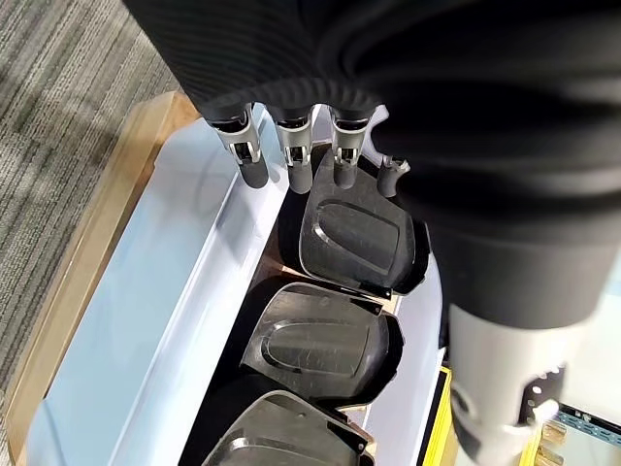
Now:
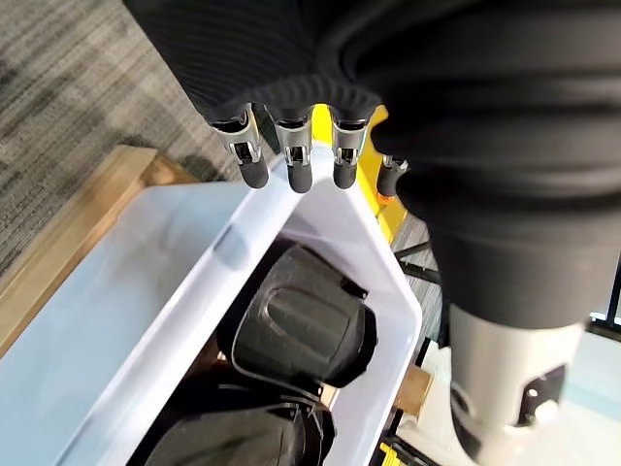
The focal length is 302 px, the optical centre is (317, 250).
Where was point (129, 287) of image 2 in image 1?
[185, 215]
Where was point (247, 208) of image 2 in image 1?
hidden
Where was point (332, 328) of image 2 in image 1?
[385, 240]
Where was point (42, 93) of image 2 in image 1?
[51, 63]
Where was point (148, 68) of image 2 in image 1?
hidden
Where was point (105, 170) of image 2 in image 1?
[130, 129]
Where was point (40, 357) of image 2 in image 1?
[120, 297]
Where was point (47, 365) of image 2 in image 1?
[129, 301]
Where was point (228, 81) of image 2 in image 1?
on the gripper
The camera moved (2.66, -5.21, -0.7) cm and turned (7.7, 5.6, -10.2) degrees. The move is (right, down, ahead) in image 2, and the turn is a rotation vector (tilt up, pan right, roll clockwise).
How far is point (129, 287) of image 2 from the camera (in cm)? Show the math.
Same point in image 1: (185, 215)
Lens distortion: small
With the camera's turn undone = (185, 215) rotated by (-7.7, -5.6, 10.2) degrees = (155, 229)
Parallax in y = 229 - 287 = -58 px
Pixels from centre = 229 - 250 = -21 px
Depth = (focal length * move down - pixels from centre * move ahead) / parallax = (302 * (-5.21) - (-21) * (-0.7)) / (-58) = (-1573.42 - 14.7) / (-58) = -1588.12 / (-58) = 27.4 cm
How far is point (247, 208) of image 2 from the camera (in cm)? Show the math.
Same point in image 1: hidden, so can't triangulate
Depth by eye: about 19.1 cm
